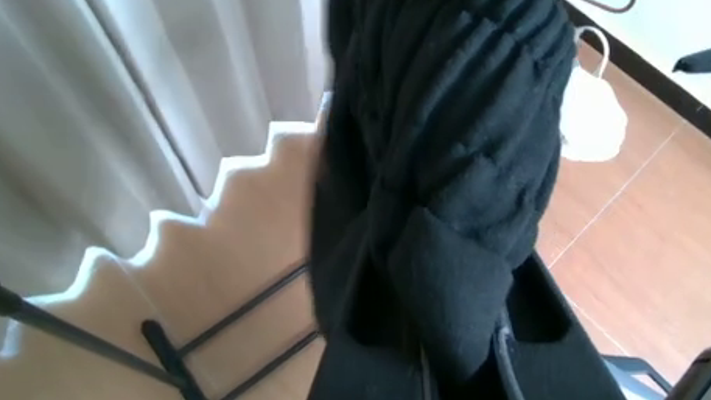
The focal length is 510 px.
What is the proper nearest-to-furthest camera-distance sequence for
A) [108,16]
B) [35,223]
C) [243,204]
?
[108,16], [35,223], [243,204]

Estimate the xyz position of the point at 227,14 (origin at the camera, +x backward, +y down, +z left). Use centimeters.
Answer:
(-114.5, -40.2, 27.2)

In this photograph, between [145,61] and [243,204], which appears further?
[243,204]

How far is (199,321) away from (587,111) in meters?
1.18

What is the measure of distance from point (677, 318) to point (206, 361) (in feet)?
4.33

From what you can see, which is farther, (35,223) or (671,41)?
(671,41)

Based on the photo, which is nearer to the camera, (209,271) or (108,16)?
(108,16)

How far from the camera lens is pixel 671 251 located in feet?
4.84

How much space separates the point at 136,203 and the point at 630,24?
170.5cm

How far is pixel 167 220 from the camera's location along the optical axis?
157.7cm

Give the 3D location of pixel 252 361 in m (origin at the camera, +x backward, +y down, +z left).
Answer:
(-1.363, 0.429, 0.267)

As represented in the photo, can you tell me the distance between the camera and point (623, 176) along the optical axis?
1.60 meters

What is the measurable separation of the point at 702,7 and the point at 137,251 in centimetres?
185.4

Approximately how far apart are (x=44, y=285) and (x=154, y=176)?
420 mm

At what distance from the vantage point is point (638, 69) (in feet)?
5.82

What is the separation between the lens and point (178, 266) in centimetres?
150.1

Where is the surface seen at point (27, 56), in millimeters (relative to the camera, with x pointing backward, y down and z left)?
(-950, -250, 571)

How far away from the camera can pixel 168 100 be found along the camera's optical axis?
120.9 cm

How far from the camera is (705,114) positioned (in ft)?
5.43

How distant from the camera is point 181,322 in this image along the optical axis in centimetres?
142.1

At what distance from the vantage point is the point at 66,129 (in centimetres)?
111.9

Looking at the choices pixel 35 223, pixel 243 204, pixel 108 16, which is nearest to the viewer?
pixel 108 16

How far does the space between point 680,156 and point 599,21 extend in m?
0.58
